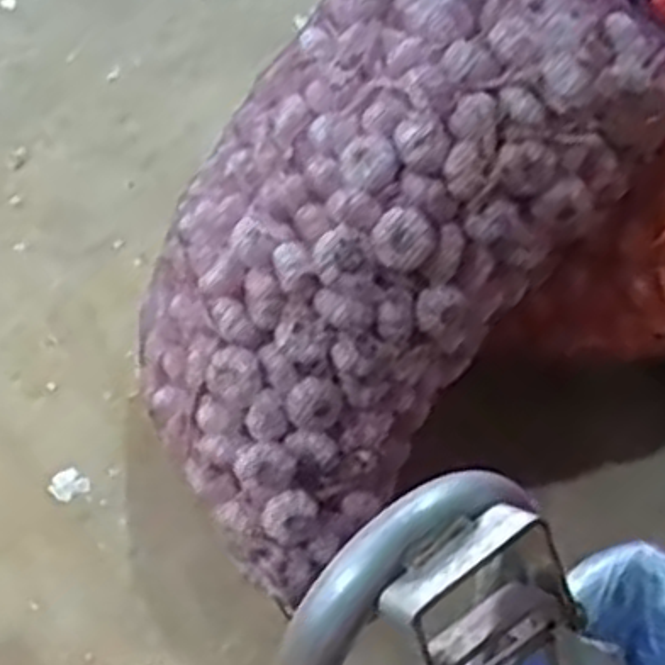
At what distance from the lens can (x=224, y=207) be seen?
116.5 cm

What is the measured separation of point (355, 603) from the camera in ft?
1.372

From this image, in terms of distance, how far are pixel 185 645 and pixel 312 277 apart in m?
0.415

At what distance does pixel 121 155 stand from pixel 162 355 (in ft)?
2.598

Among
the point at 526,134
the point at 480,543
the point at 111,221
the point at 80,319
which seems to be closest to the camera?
the point at 480,543

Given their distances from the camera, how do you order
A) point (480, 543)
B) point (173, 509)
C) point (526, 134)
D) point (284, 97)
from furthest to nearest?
point (173, 509) > point (284, 97) > point (526, 134) > point (480, 543)

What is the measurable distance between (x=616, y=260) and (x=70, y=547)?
656mm

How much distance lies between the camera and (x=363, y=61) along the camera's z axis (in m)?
1.137

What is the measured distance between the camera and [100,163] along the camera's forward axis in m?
1.915

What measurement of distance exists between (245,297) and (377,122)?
0.671 ft

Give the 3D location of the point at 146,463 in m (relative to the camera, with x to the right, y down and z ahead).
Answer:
(-0.214, 0.151, 1.328)

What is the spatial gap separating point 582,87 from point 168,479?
62.5 cm

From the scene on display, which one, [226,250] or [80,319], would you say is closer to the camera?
[226,250]

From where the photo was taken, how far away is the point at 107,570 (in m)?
1.227

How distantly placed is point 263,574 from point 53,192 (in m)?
0.961

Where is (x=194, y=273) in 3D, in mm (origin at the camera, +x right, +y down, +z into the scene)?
(-142, -60, 1194)

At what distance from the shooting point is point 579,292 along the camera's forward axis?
1.306m

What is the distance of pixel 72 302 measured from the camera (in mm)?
1598

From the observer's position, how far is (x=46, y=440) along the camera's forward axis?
4.564ft

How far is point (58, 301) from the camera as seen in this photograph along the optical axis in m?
1.599

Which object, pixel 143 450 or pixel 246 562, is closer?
pixel 246 562

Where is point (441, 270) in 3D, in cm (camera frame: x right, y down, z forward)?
(10.2, -5.7, 107.9)

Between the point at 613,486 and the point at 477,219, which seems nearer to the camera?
the point at 477,219
